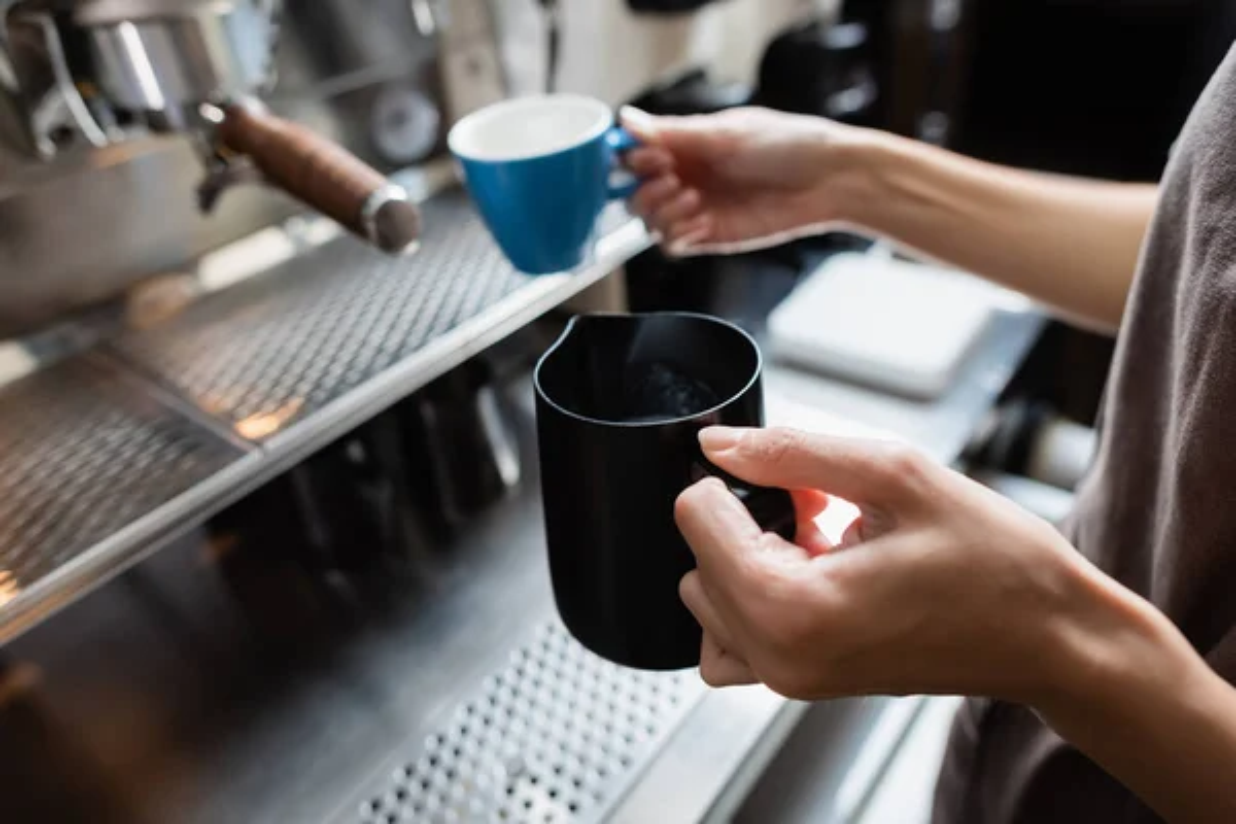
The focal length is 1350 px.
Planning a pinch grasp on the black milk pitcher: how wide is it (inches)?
3.5 inches
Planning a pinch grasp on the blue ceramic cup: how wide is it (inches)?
3.0 inches
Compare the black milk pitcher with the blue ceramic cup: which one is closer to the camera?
the black milk pitcher
